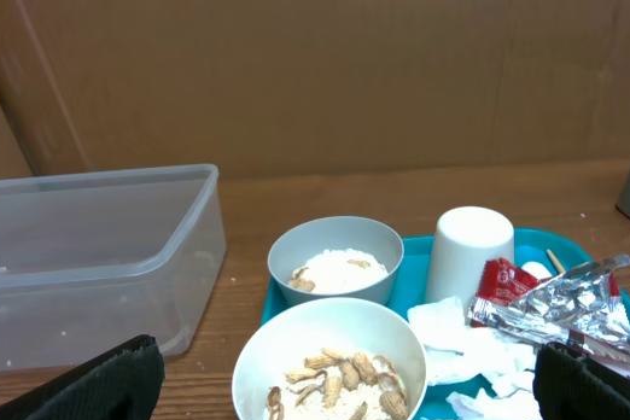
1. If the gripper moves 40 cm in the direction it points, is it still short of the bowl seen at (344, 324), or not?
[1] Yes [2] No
[2] No
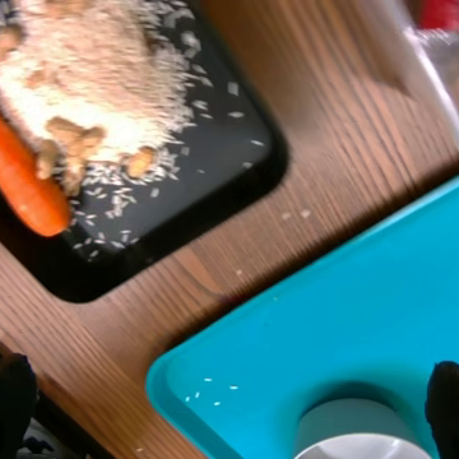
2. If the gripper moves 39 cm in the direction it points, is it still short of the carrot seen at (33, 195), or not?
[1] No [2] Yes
[1] No
